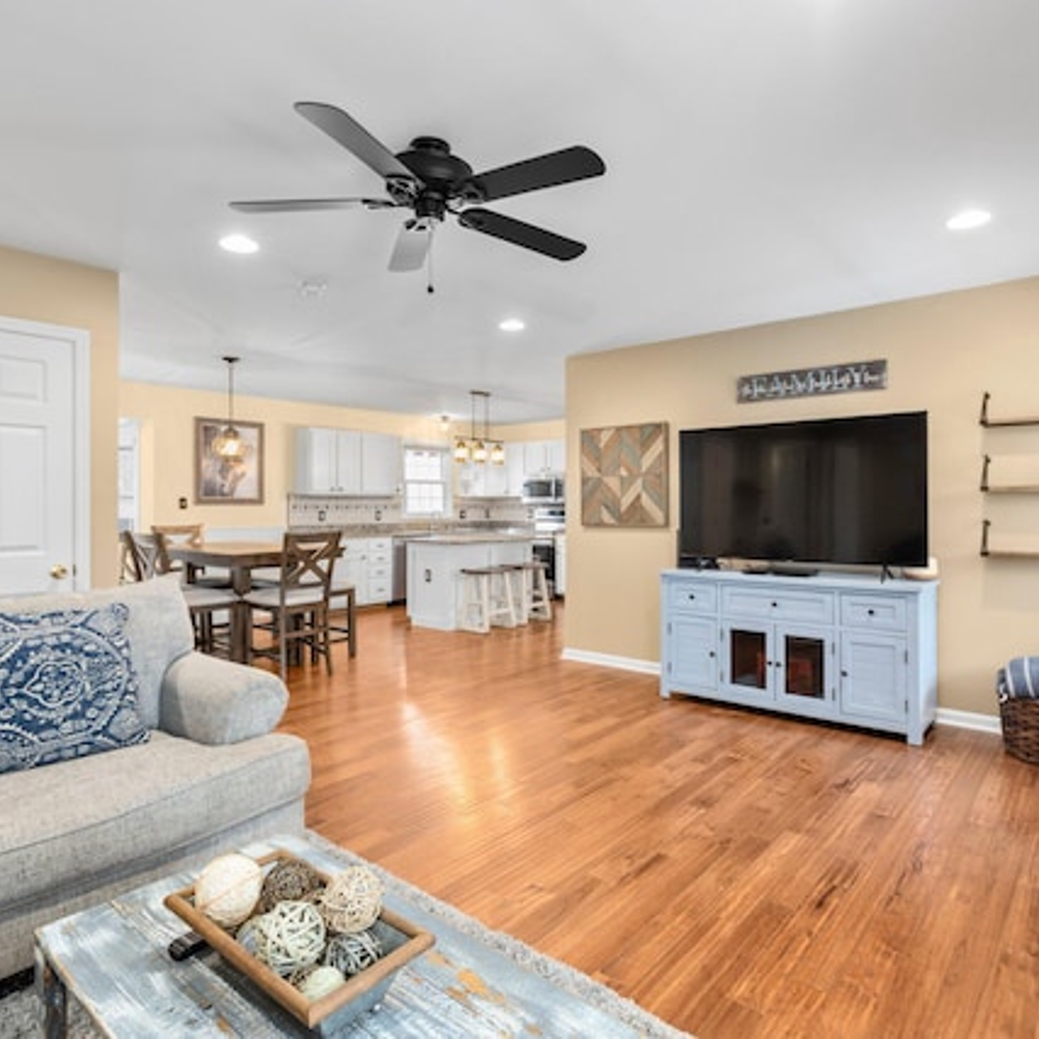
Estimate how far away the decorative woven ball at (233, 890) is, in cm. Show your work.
Edge pixels: (229, 853), (229, 928)
True size ≈ 12.8 cm
Apparent size = 928 - 853 = 75 px
Focal length ≈ 710 px
Depth = focal length × true size / apparent size = 710 × 12.8 / 75 = 121.2 cm
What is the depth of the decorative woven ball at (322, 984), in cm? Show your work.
Edge pixels: (302, 996), (338, 969)
True size ≈ 6.7 cm
Apparent size = √((338 - 302)² + (996 - 969)²) = 45 px
Depth = focal length × true size / apparent size = 710 × 6.7 / 45 = 105.7 cm
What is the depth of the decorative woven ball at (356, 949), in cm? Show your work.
Edge pixels: (324, 952), (382, 952)
True size ≈ 8.9 cm
Apparent size = 382 - 324 = 58 px
Depth = focal length × true size / apparent size = 710 × 8.9 / 58 = 108.9 cm
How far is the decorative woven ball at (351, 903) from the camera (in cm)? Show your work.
Edge pixels: (351, 865), (351, 934)
True size ≈ 11.2 cm
Apparent size = 934 - 865 = 69 px
Depth = focal length × true size / apparent size = 710 × 11.2 / 69 = 115.2 cm
